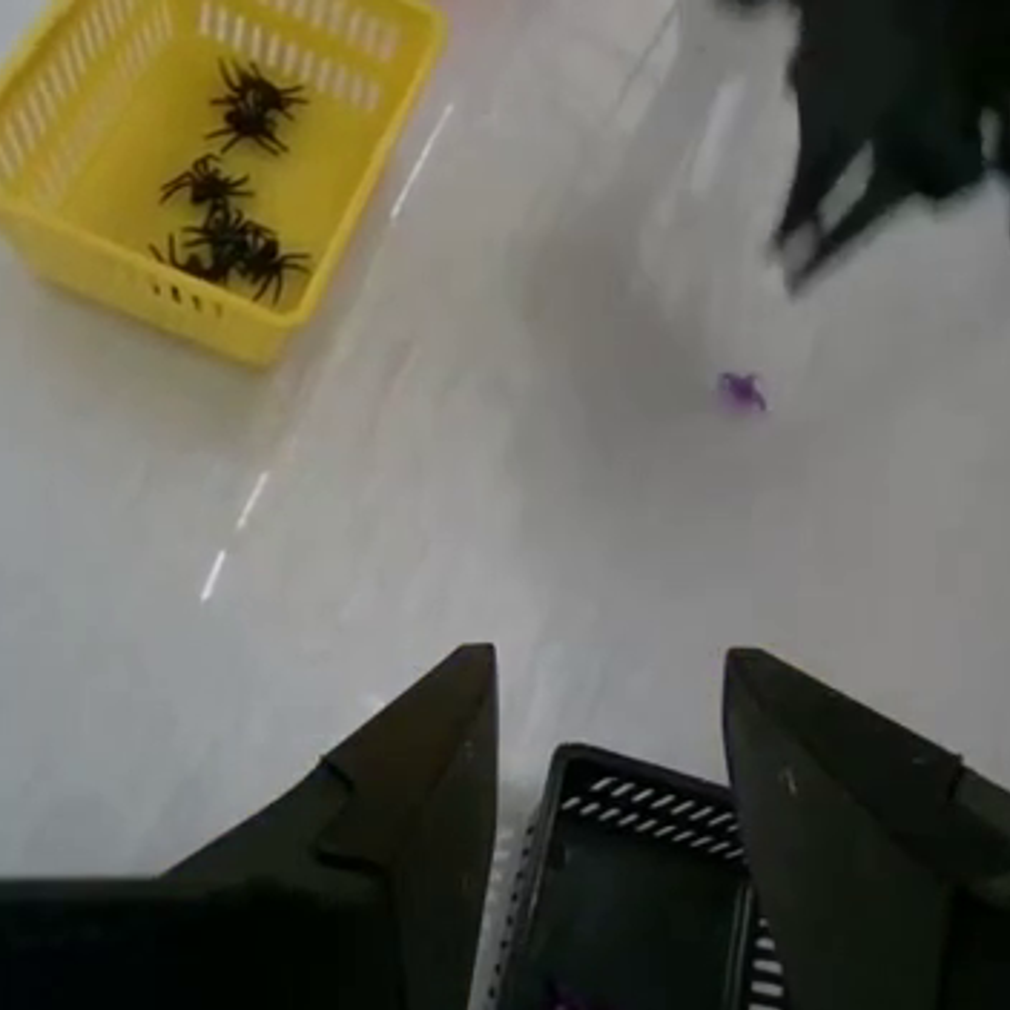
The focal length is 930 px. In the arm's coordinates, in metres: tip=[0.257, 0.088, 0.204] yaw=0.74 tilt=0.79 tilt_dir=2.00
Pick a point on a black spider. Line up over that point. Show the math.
Black spider: at (213, 187)
Where the gripper would land: (371, 829)
Offset right in the picture ≈ -0.076 m
Offset up in the picture ≈ 0.227 m
Picture right, in the arm's axes = (cos(yaw), sin(yaw)) = (cos(0.74), sin(0.74)) = (0.738, 0.674)
Picture up, in the arm's axes = (-sin(yaw), cos(yaw)) = (-0.674, 0.738)
Move = offset right · picture right + offset up · picture up = -0.076 · (0.738, 0.674) + 0.227 · (-0.674, 0.738) = (-0.209, 0.116) m
Target = tip + move = (0.257, 0.088) + (-0.209, 0.116) = (0.048, 0.204) m
Distance to move = √((-0.209)² + 0.116²) = 0.239 m
Lined up before moving (within 0.02 m)? 0.239 ≥ 0.02, so no
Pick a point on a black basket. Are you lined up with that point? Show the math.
Black basket: at (641, 936)
Where the gripper would land: (371, 829)
Offset right in the picture ≈ 0.092 m
Offset up in the picture ≈ -0.033 m
Picture right, in the arm's axes = (cos(yaw), sin(yaw)) = (cos(0.74), sin(0.74)) = (0.738, 0.674)
Picture up, in the arm's axes = (-sin(yaw), cos(yaw)) = (-0.674, 0.738)
Move = offset right · picture right + offset up · picture up = 0.092 · (0.738, 0.674) + (-0.033) · (-0.674, 0.738) = (0.090, 0.038) m
Target = tip + move = (0.257, 0.088) + (0.090, 0.038) = (0.347, 0.126) m
Distance to move = √(0.090² + 0.038²) = 0.098 m
Lined up (within 0.02 m)? 0.098 ≥ 0.02, so no
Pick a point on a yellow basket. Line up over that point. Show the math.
Yellow basket: at (93, 119)
Where the gripper would land: (371, 829)
Offset right in the picture ≈ -0.118 m
Offset up in the picture ≈ 0.235 m
Picture right, in the arm's axes = (cos(yaw), sin(yaw)) = (cos(0.74), sin(0.74)) = (0.738, 0.674)
Picture up, in the arm's axes = (-sin(yaw), cos(yaw)) = (-0.674, 0.738)
Move = offset right · picture right + offset up · picture up = -0.118 · (0.738, 0.674) + 0.235 · (-0.674, 0.738) = (-0.245, 0.094) m
Target = tip + move = (0.257, 0.088) + (-0.245, 0.094) = (0.012, 0.182) m
Distance to move = √((-0.245)² + 0.094²) = 0.262 m
Lined up before moving (within 0.02 m)? 0.262 ≥ 0.02, so no
